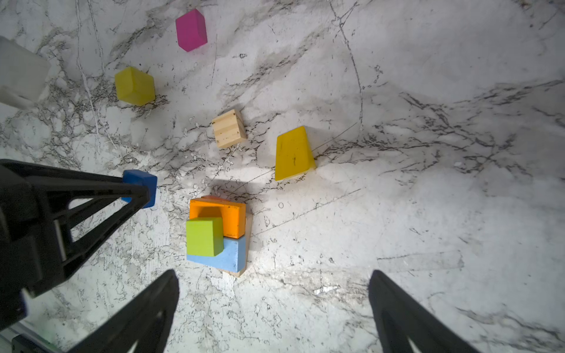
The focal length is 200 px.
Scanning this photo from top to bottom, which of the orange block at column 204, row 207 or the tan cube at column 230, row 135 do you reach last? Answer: the orange block
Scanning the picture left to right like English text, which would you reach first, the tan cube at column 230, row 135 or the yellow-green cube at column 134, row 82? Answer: the yellow-green cube
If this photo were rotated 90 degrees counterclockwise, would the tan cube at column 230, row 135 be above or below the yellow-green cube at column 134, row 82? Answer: above
